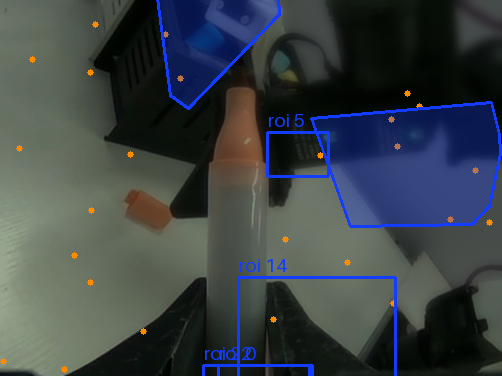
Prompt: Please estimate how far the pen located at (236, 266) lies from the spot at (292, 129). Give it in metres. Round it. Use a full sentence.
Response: The spot at (292, 129) lies at a distance from the pen located at (236, 266) of about 0.24 meters.

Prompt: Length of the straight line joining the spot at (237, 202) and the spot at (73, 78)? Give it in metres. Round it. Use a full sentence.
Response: The estimated distance from the spot at (73, 78) to the spot at (237, 202) is 0.45 meters.

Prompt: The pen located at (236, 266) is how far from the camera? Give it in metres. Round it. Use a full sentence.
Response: The pen located at (236, 266) appears at a camera distance of 0.12 meters.

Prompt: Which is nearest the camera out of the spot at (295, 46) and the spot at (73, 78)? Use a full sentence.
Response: In the comparison between the spot at (295, 46) and the spot at (73, 78), the closer to the camera is the spot at (73, 78).

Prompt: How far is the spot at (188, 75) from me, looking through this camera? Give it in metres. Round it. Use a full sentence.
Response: In this image, the depth of the spot at (188, 75) is roughly 0.45 meters.

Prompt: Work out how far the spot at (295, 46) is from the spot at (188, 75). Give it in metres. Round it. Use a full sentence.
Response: Measured point to point, the spot at (295, 46) and the spot at (188, 75) are 0.45 meters apart.

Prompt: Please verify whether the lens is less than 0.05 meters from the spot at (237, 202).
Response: no

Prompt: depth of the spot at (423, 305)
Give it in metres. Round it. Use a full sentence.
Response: In camera coordinates, the spot at (423, 305) has a depth of 0.73 meters.

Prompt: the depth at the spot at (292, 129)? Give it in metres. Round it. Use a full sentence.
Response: In camera coordinates, the spot at (292, 129) has a depth of 0.35 meters.

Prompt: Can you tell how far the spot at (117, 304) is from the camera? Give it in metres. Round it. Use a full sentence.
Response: From where the picture was taken, the spot at (117, 304) is about 0.40 meters away.

